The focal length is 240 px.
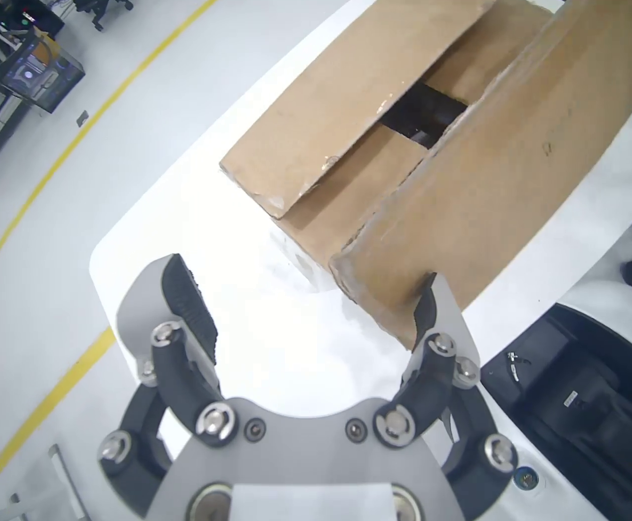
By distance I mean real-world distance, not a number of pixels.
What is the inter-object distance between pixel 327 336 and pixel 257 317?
0.11m

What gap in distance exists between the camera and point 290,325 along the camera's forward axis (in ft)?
1.15

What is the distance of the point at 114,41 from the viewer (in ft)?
5.50

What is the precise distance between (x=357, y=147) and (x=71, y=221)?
2.00 metres

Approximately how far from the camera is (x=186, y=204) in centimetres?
43.6

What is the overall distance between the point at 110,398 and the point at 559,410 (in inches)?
68.32

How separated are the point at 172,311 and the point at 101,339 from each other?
1.59 meters

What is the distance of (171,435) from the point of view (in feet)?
1.18

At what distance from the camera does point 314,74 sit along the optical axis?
0.731 ft

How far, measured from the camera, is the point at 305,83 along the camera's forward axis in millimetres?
224

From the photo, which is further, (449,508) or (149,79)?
(149,79)

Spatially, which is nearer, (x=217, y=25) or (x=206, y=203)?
(x=206, y=203)

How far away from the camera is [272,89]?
0.44 meters

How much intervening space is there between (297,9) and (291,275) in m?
1.75

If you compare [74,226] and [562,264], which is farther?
[74,226]

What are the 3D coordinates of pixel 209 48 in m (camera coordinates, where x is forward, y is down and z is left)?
(1.387, -1.320, 0.661)

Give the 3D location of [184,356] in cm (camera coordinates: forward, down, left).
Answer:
(7.4, 3.1, 4.2)

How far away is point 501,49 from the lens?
21.3 cm

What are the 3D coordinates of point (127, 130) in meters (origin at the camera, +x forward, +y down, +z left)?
(1.415, -0.832, 1.199)

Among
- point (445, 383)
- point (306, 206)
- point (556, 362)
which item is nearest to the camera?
point (445, 383)

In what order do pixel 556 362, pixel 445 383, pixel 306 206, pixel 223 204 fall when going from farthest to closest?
pixel 556 362 > pixel 223 204 > pixel 306 206 > pixel 445 383

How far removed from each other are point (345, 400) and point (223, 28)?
207.4 centimetres

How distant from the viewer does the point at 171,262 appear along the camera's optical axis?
9.8 centimetres
